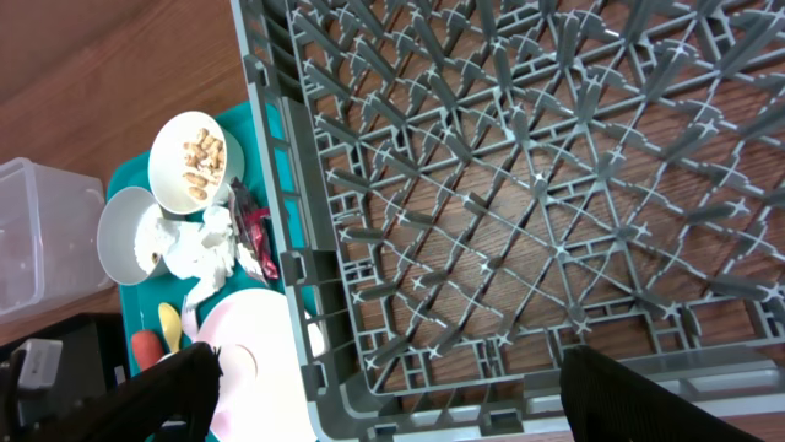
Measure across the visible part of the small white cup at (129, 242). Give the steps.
Physical span ≈ 11.8 cm
Opposite edges: (121, 191), (136, 283)
Span in the image = √((136 − 121)² + (283 − 191)²) = 93 px
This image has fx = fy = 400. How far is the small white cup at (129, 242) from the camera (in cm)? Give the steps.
Depth = focal length × physical span ÷ span in the image = 400 × 11.8 ÷ 93 = 50.8 cm
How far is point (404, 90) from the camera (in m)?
0.409
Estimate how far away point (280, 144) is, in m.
0.374
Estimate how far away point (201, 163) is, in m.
0.500
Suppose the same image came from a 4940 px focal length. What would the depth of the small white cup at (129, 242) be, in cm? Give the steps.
Depth = focal length × physical span ÷ span in the image = 4940 × 11.8 ÷ 93 = 626.8 cm
